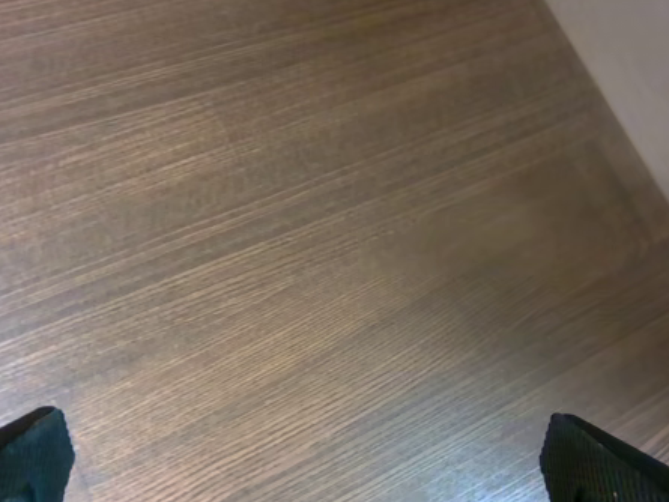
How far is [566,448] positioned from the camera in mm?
89

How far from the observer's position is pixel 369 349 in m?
0.334

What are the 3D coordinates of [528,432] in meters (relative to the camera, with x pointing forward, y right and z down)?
(0.349, 0.136, 0.128)

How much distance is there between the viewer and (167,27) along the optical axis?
352 millimetres

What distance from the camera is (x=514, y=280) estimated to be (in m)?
0.375

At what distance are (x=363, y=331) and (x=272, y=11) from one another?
0.254 m

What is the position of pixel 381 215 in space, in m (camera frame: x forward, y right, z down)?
(0.360, 0.033, -0.026)

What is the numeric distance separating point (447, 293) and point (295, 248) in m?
0.115

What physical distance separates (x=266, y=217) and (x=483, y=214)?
167 mm

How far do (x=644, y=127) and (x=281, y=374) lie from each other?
36.3 cm

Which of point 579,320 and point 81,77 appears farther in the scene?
point 579,320

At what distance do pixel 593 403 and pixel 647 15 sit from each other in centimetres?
29.8

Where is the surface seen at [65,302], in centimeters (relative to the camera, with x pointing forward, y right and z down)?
(29.2, -16.7, 3.2)

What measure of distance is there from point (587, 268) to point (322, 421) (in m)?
0.241

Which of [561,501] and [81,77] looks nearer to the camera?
[561,501]

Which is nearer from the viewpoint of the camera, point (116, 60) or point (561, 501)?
point (561, 501)

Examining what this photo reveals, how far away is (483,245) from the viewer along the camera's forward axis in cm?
37.5

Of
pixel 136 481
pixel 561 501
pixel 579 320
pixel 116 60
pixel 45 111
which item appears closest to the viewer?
pixel 561 501

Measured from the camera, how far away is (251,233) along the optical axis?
1.090ft

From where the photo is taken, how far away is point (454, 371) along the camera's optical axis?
0.346 m

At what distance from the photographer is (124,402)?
288 mm

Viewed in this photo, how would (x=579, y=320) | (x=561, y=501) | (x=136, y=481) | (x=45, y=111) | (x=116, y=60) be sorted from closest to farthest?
(x=561, y=501) → (x=136, y=481) → (x=45, y=111) → (x=116, y=60) → (x=579, y=320)

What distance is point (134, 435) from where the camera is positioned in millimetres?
285
